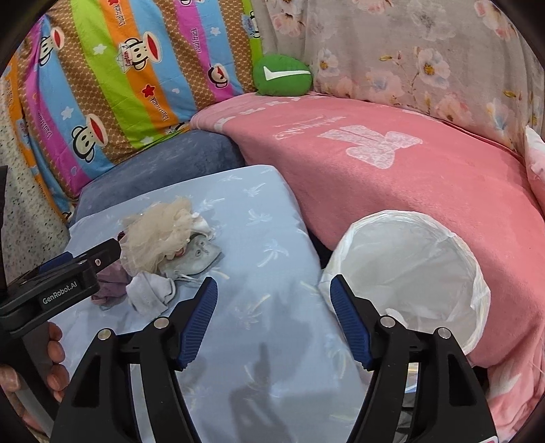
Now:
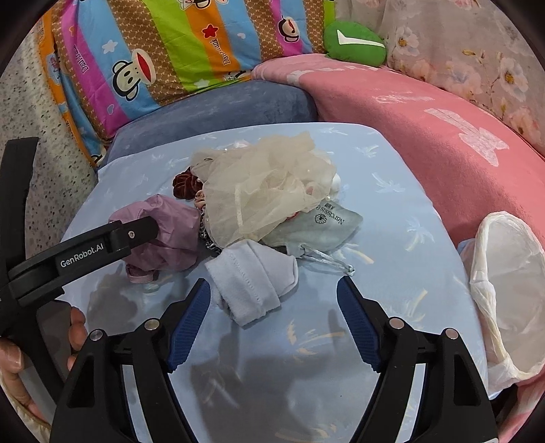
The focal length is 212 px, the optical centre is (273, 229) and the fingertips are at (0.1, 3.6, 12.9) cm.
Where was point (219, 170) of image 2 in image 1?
[128, 231]
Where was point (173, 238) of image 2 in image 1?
[110, 275]
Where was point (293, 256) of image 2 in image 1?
[170, 279]
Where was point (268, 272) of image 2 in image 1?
[152, 288]
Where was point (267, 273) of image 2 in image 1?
[152, 289]
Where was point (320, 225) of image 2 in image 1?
[197, 257]
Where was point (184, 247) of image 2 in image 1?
[119, 281]
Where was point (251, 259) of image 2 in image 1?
[144, 282]
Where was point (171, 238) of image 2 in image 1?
[110, 277]
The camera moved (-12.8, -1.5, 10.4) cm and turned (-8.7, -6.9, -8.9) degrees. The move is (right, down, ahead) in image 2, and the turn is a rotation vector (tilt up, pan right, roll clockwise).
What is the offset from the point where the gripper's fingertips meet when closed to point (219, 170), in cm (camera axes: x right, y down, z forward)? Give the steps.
In image 1: (128, 231)
Lens distortion: too large to triangulate
Depth ≈ 16.2 cm
Right of the camera ≈ -4.4 cm
Down from the camera ≈ -4.8 cm
From the fingertips = (right, down, depth) - fingertips = (-4.4, -4.8, 16.2) - (0.1, 3.6, 12.9) = (-4.5, -8.4, 3.3) cm
Between the fingers? no
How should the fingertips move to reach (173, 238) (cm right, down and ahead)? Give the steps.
In image 1: (110, 275)
Lens distortion: too large to triangulate
Depth ≈ 15.7 cm
Right of the camera ≈ -8.1 cm
Down from the camera ≈ 0.7 cm
From the fingertips = (right, down, depth) - fingertips = (-8.1, 0.7, 15.7) - (0.1, 3.6, 12.9) = (-8.2, -2.9, 2.8) cm
Between the fingers? no
